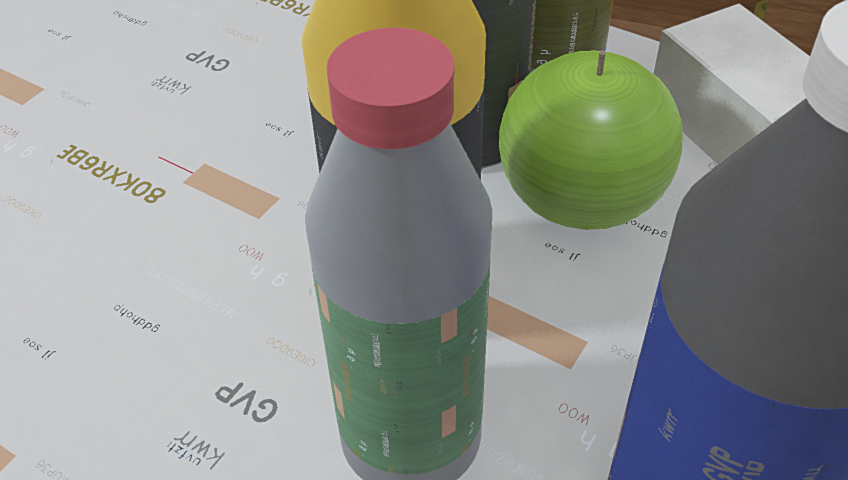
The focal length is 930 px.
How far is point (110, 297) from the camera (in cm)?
38.5
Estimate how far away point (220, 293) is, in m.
0.385
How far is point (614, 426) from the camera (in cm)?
34.0
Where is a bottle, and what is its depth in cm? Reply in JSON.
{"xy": [401, 261], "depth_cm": 23.6}
